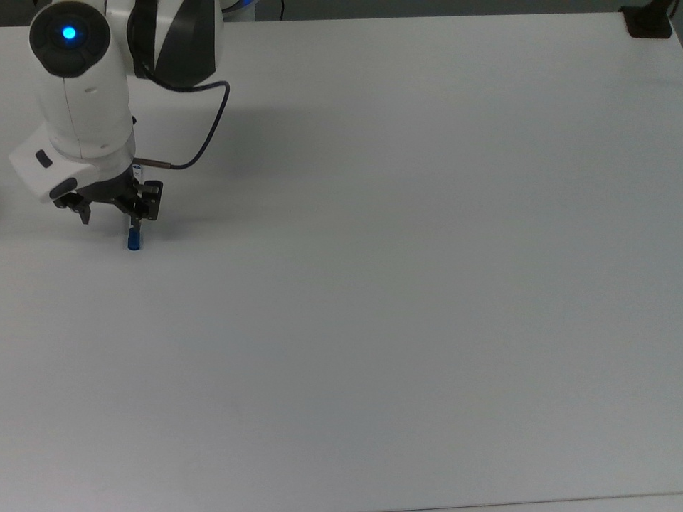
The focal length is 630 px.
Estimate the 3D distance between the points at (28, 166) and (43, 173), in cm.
1.9
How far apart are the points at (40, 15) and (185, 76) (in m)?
0.149
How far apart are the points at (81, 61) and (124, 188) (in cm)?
21.9
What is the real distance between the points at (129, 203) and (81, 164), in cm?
15.8
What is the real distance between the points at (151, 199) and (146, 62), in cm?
18.9
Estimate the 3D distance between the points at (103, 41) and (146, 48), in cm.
7.8
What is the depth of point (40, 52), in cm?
54.2
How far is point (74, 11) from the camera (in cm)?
55.1
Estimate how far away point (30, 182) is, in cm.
65.4
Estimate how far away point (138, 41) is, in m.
0.618
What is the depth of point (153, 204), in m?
0.788
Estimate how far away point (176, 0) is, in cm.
61.5
